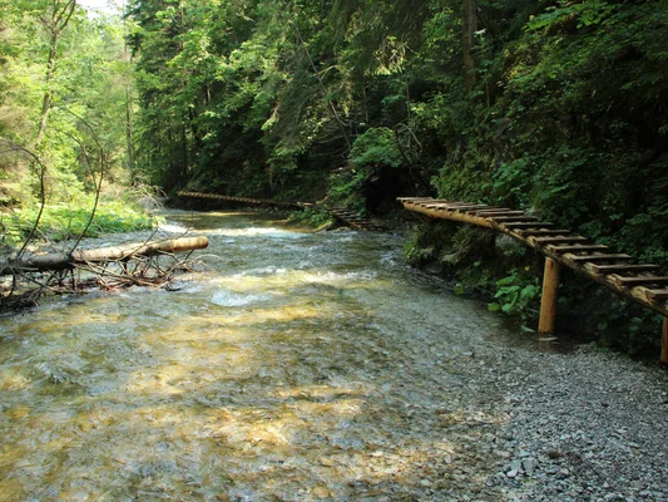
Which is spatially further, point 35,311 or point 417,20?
point 417,20

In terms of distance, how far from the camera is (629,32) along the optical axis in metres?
6.11

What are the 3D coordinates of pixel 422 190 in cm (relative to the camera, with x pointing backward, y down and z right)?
(-1554, -204, 299)

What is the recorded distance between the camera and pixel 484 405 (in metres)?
4.15

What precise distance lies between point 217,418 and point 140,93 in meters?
37.1

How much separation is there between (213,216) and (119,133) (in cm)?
2445

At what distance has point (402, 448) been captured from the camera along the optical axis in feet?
11.6

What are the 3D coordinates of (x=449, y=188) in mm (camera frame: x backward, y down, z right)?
(-11223, -1507, 2798)

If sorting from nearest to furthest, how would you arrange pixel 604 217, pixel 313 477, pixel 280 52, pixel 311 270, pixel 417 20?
1. pixel 313 477
2. pixel 604 217
3. pixel 311 270
4. pixel 417 20
5. pixel 280 52

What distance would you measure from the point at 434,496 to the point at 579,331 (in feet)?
12.7

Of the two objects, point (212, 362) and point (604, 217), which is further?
point (604, 217)

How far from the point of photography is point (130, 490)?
3.10 meters

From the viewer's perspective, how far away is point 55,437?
369 cm

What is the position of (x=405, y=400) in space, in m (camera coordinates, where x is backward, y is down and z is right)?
(-4.27, 1.38, 0.66)

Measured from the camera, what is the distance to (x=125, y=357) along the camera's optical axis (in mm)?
5332

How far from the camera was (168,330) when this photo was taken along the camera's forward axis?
6211 millimetres

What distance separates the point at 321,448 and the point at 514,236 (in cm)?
452

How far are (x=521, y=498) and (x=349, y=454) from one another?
1.20m

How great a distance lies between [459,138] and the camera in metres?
11.6

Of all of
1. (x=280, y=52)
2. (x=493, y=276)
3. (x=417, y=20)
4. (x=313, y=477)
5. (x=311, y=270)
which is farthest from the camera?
(x=280, y=52)

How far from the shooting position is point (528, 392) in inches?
172

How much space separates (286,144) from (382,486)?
1840 centimetres

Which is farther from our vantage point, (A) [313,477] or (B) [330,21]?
(B) [330,21]
